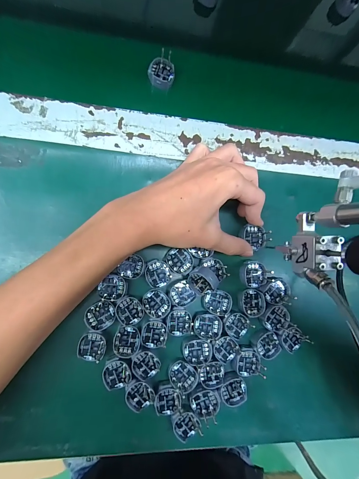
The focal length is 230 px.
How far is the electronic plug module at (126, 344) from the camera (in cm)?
21.7
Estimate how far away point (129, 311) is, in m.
0.22
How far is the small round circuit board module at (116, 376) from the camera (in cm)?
21.3
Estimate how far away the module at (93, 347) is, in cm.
21.2
